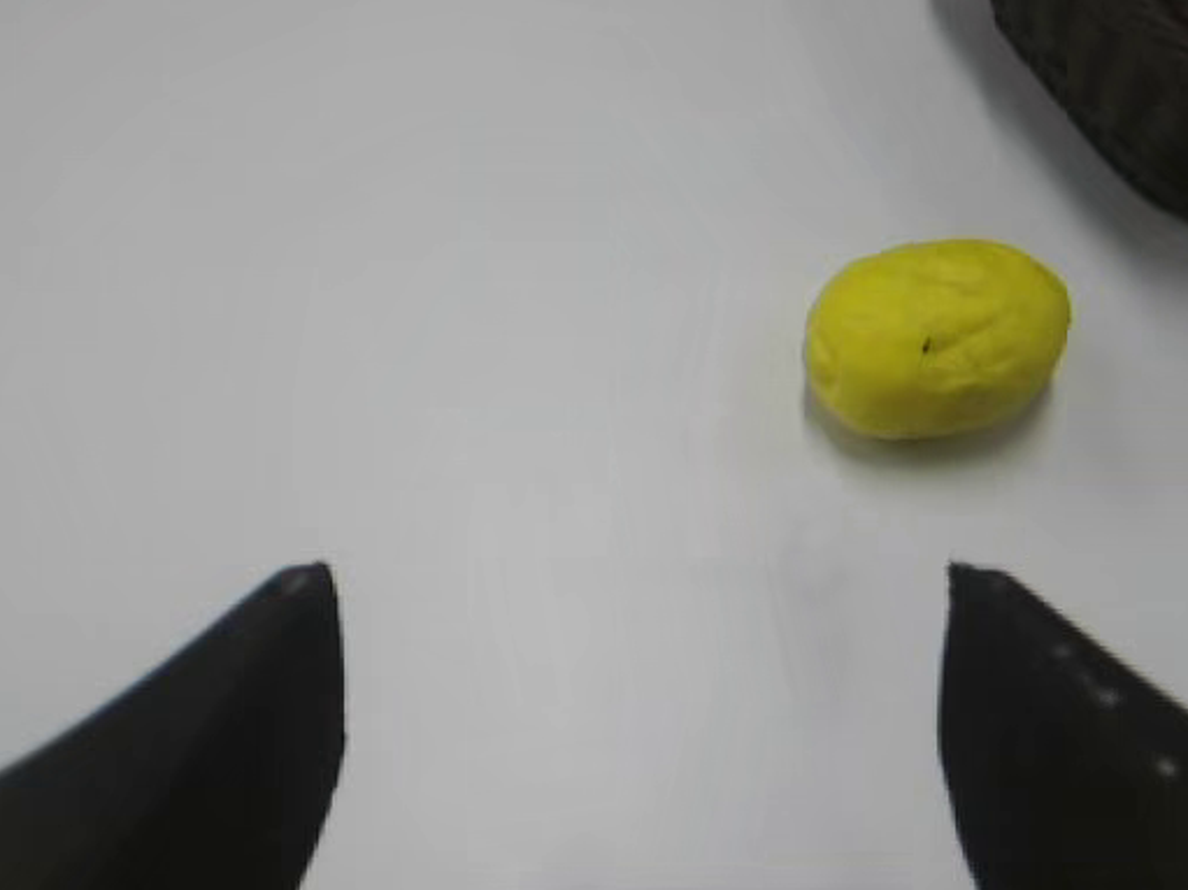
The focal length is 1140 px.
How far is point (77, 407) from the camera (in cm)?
40.1
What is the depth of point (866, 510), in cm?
36.8
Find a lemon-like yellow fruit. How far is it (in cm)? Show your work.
Location: (935, 338)
Endpoints: (806, 355), (1069, 322)
Apparent span = √((1069 − 806)² + (355 − 322)²) = 265 px
Actual span ≈ 7.9 cm
Distance from the camera = focal length × actual span ÷ apparent span = 1140 × 7.9 ÷ 265 = 34.0 cm
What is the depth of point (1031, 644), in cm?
9.9
